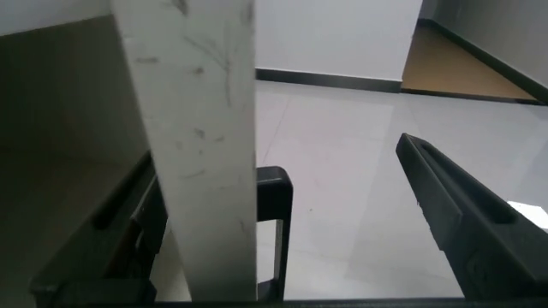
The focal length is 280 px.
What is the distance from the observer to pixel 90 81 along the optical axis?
419 mm

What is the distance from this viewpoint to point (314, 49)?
1.353m

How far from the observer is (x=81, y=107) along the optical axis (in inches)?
17.73

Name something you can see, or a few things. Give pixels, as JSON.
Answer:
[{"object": "white cabinet door", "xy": [201, 154]}]
